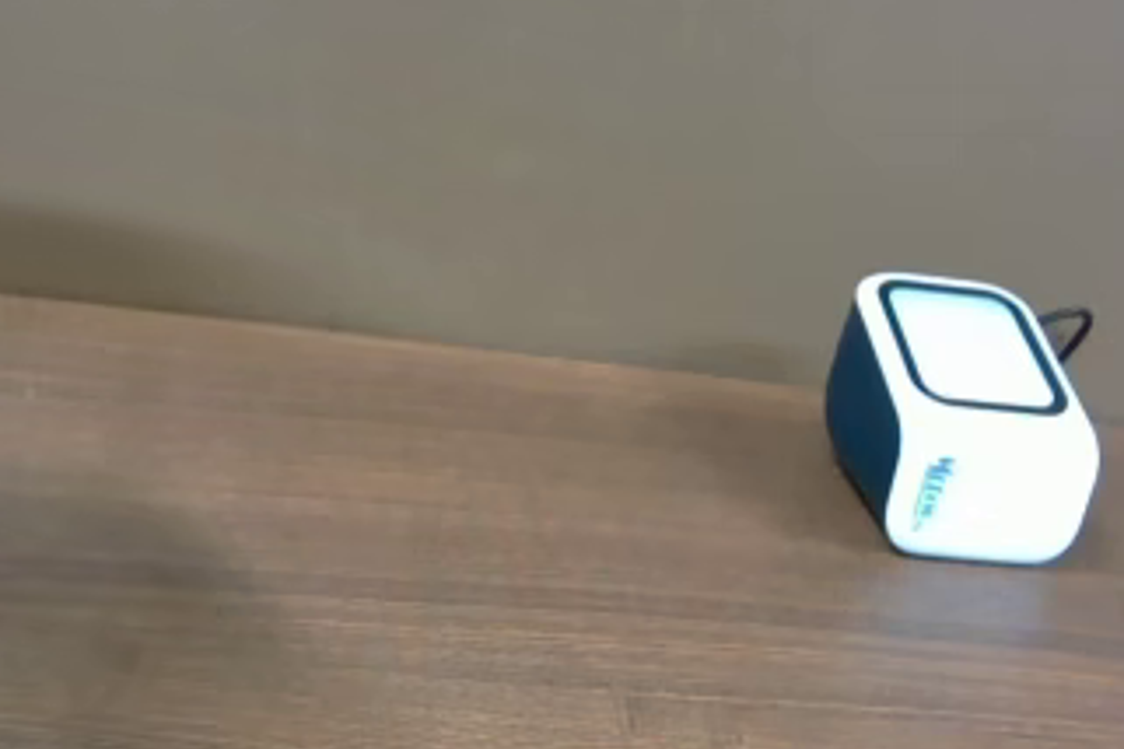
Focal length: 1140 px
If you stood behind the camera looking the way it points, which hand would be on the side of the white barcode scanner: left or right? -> Right
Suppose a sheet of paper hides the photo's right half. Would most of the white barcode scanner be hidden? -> Yes
